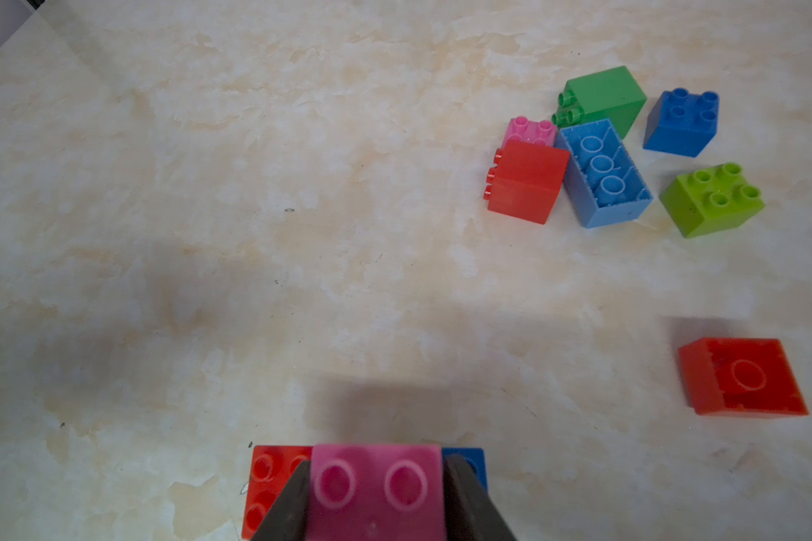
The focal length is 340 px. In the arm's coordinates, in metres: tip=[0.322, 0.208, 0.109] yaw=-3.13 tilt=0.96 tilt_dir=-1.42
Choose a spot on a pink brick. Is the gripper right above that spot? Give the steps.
Pink brick: at (375, 523)
Where the gripper would land: (383, 478)
Offset right in the image ≈ 0.000 m
Offset up in the image ≈ -0.009 m
Image right, in the arm's axes = (cos(yaw), sin(yaw)) = (cos(-3.13), sin(-3.13)) = (-1.000, -0.012)
Image up, in the arm's axes = (-sin(yaw), cos(yaw)) = (0.012, -1.000)
Move = offset right * image right + offset up * image up = 0.000 * (-1.000, -0.012) + (-0.009) * (0.012, -1.000) = (0.000, 0.009) m
Goal = tip + move = (0.322, 0.208) + (0.000, 0.009) = (0.322, 0.217) m
Distance to move = sqrt(0.000^2 + 0.009^2) = 0.009 m
Lined up (within 0.02 m)? 0.009 < 0.02, so yes
